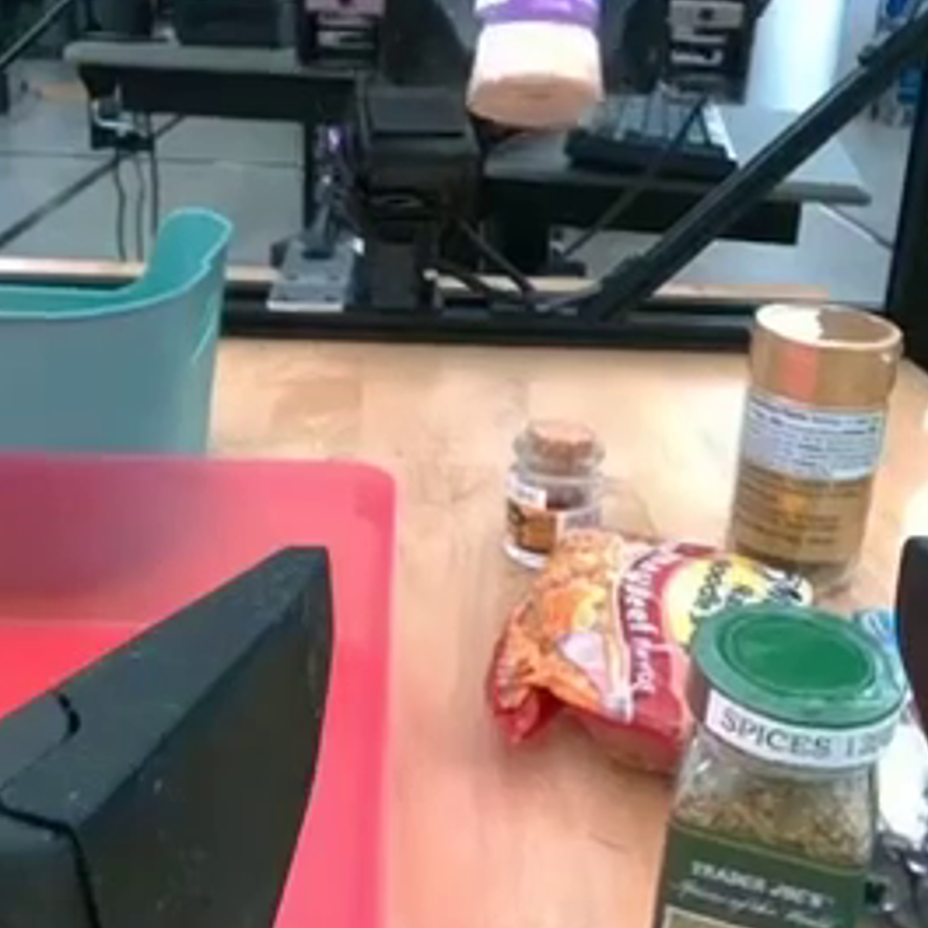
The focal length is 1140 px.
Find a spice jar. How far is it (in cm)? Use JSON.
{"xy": [558, 449], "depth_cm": 48.9}
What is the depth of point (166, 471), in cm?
40.0
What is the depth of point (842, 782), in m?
0.222
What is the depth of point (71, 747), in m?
0.067
